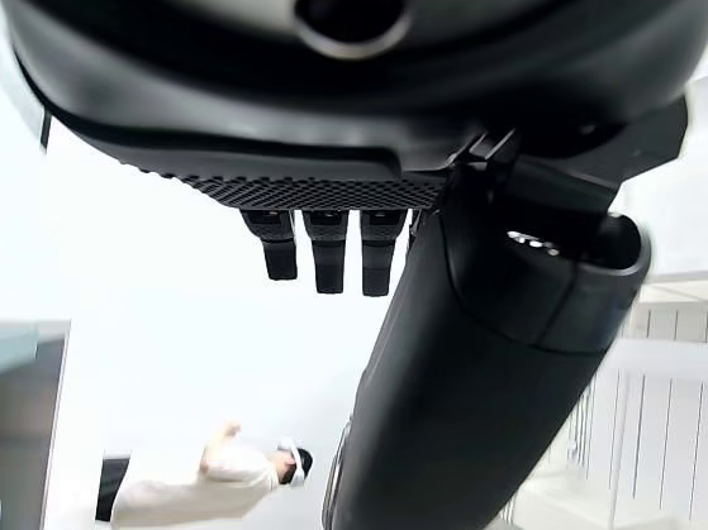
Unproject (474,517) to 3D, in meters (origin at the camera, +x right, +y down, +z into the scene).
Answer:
(0.025, 0.053, 0.077)

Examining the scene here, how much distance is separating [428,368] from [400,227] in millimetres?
94

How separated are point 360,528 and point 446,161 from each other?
0.275ft

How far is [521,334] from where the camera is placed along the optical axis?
0.058 m

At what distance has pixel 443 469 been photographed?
7.3cm

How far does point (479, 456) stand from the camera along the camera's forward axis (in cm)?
6.9

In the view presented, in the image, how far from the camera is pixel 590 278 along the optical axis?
54 millimetres

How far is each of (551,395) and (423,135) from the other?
0.152 ft

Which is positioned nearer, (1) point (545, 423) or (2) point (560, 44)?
(2) point (560, 44)

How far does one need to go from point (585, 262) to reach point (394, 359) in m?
0.035

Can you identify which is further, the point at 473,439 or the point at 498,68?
the point at 473,439

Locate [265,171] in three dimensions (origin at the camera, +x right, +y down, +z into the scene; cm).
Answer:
(-1.5, -1.6, 6.7)

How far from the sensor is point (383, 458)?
0.077m

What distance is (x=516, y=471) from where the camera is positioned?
0.070 meters

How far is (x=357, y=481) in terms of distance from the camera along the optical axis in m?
0.083

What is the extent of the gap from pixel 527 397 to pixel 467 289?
0.072ft

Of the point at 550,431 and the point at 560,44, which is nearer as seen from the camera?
the point at 560,44

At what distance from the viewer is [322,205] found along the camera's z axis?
0.094 meters

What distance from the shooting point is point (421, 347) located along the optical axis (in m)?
0.065

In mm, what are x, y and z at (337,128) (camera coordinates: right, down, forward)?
(-2, -19, 55)

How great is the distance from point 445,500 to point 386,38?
0.269ft
